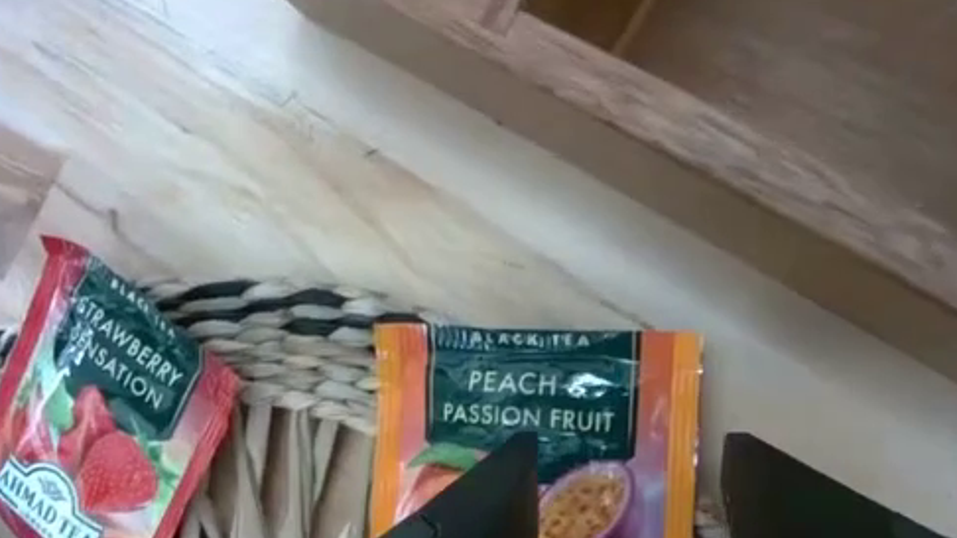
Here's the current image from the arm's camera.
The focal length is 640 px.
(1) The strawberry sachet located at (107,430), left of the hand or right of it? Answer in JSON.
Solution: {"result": "left"}
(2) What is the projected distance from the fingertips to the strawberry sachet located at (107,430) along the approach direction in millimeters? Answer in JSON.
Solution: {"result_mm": 34}
